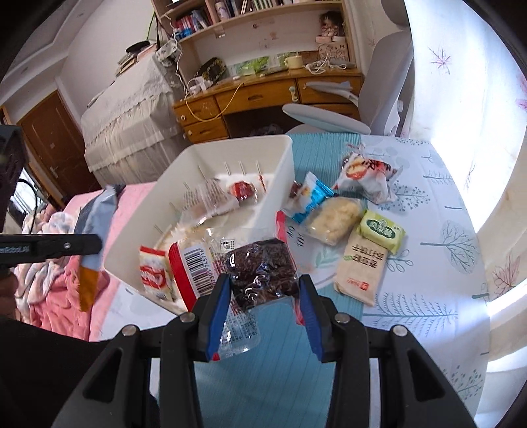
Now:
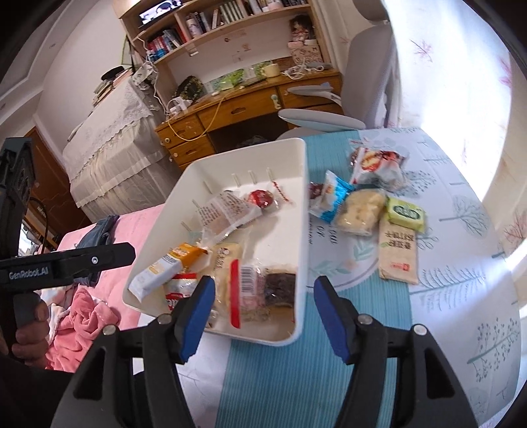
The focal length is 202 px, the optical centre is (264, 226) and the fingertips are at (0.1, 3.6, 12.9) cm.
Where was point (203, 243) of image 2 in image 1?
[181, 225]
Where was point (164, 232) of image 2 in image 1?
[150, 210]
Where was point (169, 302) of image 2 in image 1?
[142, 273]
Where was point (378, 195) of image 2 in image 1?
[354, 205]
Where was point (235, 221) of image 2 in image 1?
[212, 210]
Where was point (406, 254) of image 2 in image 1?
[369, 272]
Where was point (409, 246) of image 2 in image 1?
[374, 265]
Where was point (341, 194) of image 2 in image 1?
[317, 198]
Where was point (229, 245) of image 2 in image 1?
[203, 230]
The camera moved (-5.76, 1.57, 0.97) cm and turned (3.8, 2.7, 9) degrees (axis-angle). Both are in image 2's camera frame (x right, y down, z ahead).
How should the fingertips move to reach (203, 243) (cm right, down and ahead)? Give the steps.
Match in image 1: (181, 225)
Lens distortion: too large to triangulate
Estimated depth ~ 30.8 cm
Right of the camera ~ -9.7 cm
Down from the camera ~ 2.6 cm
From the fingertips = (right, down, depth) - fingertips = (-9.7, 2.6, 30.8) - (0.1, 3.6, 12.9) = (-9.8, -1.0, 17.9) cm
Would the fingertips close on that exact spot? no
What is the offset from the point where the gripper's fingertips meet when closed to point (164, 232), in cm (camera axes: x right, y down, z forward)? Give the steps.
Match in image 1: (150, 210)
Lens distortion: too large to triangulate
Estimated depth ~ 31.7 cm
Right of the camera ~ -17.2 cm
Down from the camera ~ 1.0 cm
From the fingertips = (right, down, depth) - fingertips = (-17.2, 1.0, 31.7) - (0.1, 3.6, 12.9) = (-17.3, -2.6, 18.8) cm
Would the fingertips close on that exact spot? no
